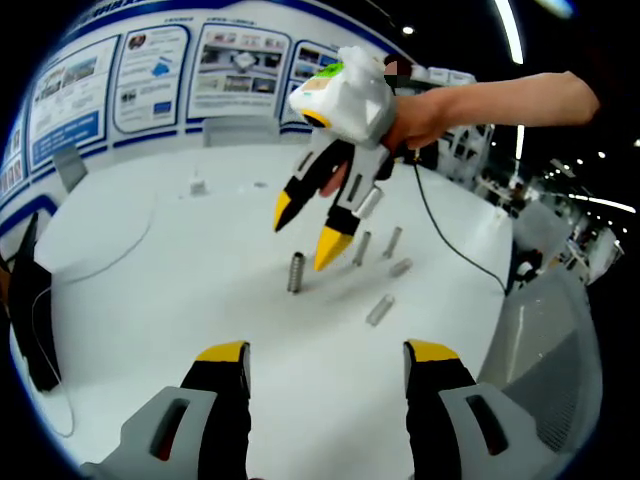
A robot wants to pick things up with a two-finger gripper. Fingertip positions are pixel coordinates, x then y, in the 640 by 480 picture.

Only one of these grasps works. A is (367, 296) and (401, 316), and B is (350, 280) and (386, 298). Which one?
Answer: A

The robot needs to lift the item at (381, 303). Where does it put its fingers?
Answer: [[364, 331], [391, 292]]

